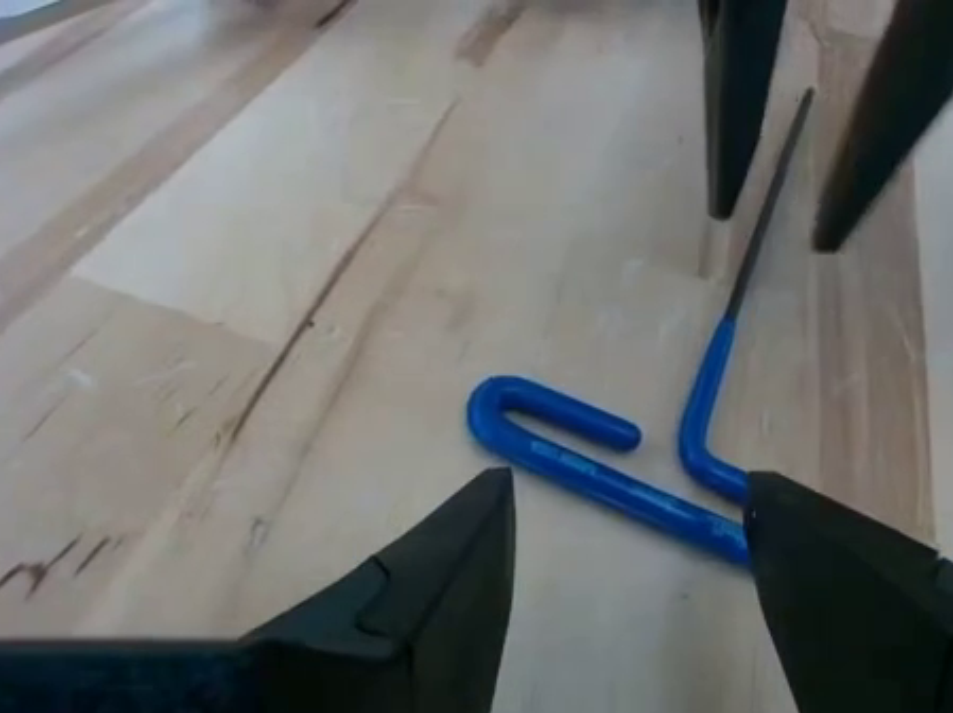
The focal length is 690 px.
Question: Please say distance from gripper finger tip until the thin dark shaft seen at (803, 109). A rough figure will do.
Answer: 17 centimeters in a straight line.

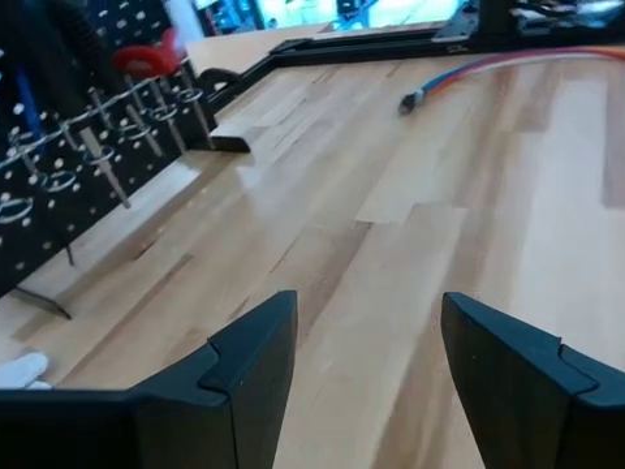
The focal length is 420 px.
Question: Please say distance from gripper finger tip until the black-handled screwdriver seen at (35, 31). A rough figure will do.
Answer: 32 centimeters in a straight line.

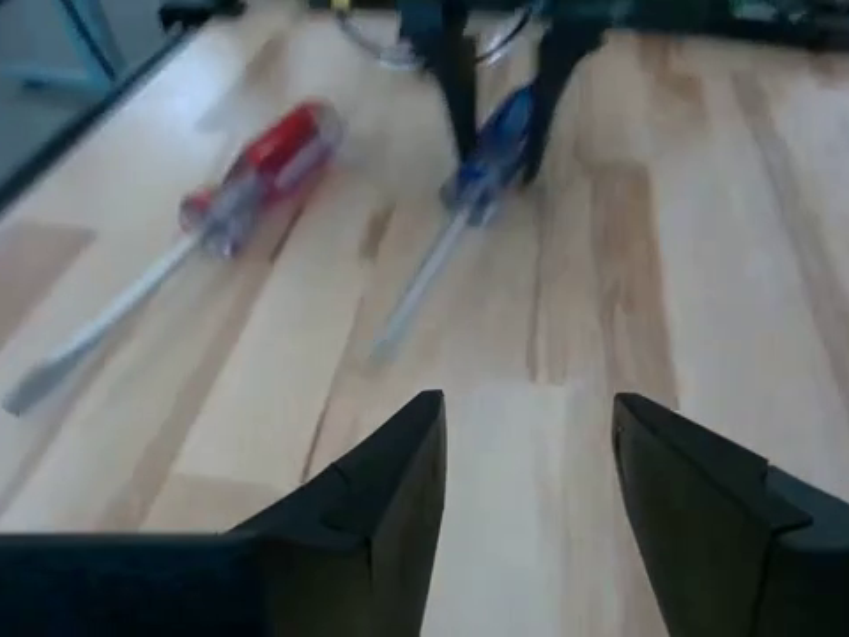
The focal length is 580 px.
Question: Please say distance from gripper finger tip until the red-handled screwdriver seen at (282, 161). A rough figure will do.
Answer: 22 centimeters in a straight line.

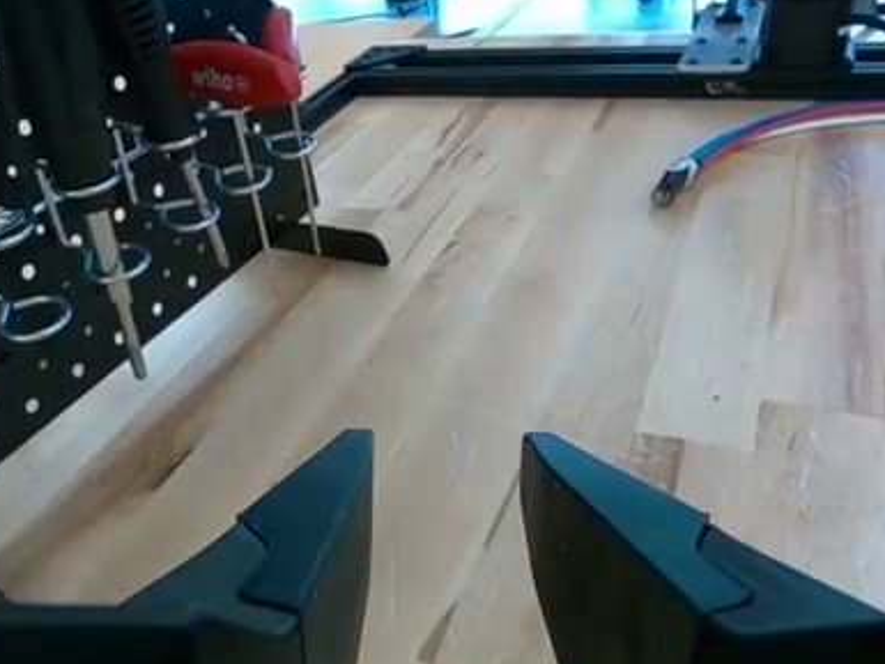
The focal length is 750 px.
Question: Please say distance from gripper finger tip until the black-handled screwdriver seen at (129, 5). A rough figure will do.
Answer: 21 centimeters in a straight line.

